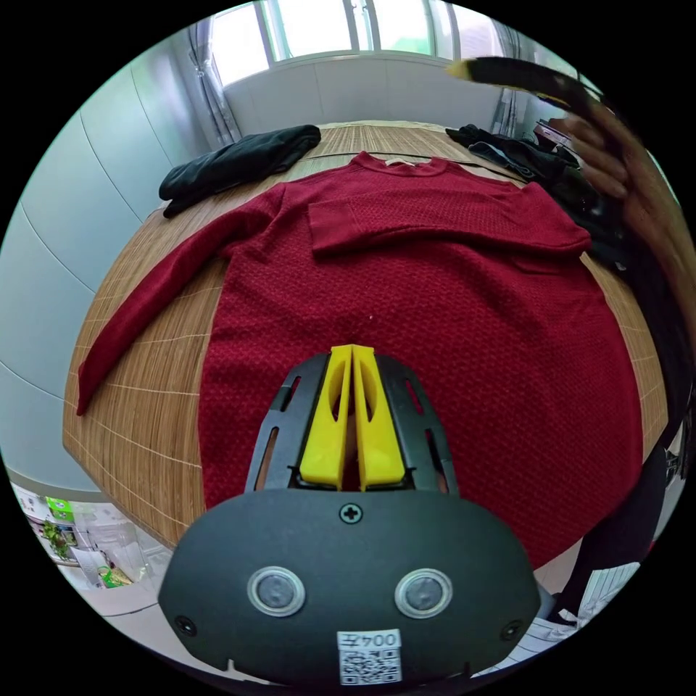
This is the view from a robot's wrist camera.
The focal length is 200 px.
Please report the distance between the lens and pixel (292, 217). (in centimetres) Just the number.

23.0

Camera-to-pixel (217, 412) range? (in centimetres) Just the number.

14.5

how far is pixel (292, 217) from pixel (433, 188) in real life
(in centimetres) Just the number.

22.4

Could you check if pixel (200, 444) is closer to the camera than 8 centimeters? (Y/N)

N.

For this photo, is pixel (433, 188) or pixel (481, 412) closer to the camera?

pixel (481, 412)

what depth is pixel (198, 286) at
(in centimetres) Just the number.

22.5

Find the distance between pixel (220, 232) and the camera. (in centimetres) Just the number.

20.7

